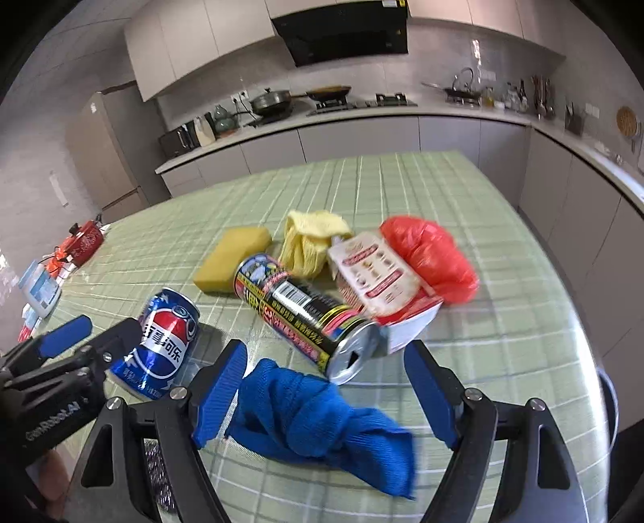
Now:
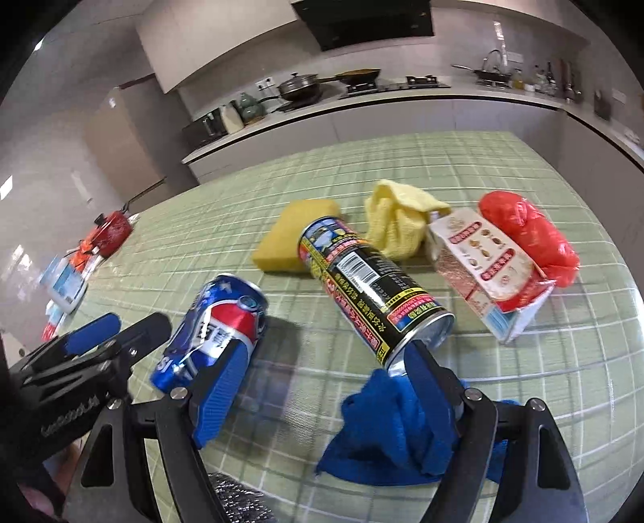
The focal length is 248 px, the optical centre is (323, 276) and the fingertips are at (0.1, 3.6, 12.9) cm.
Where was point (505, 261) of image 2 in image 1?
[392, 280]
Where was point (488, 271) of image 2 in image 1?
[374, 290]
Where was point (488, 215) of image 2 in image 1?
[386, 239]
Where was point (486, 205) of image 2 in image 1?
[383, 229]
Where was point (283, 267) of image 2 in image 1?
[215, 288]
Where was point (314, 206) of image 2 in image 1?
[247, 233]
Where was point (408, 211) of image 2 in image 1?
[310, 237]
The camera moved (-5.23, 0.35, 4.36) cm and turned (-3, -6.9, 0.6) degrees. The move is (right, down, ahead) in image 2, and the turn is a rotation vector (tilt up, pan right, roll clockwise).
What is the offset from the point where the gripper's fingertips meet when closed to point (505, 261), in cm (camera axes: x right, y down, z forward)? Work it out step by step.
Match in image 1: (392, 280)
Lens distortion: too large to triangulate
Estimated depth ~ 14.2 cm
Right of the camera ~ 13.0 cm
Down from the camera ~ -1.1 cm
From the fingertips = (right, down, depth) - fingertips = (13.0, -1.1, 14.2) - (0.1, 3.6, 12.9) = (12.9, -4.7, 1.3) cm
If I closed now, would that point be between the fingertips? no
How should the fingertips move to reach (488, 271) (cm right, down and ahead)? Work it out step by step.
Match in image 1: (374, 290)
Lens distortion: too large to triangulate
Estimated depth ~ 14.6 cm
Right of the camera ~ 11.5 cm
Down from the camera ~ -0.4 cm
From the fingertips = (right, down, depth) - fingertips = (11.5, -0.4, 14.6) - (0.1, 3.6, 12.9) = (11.4, -4.0, 1.7) cm
If I closed now, would that point be between the fingertips? no
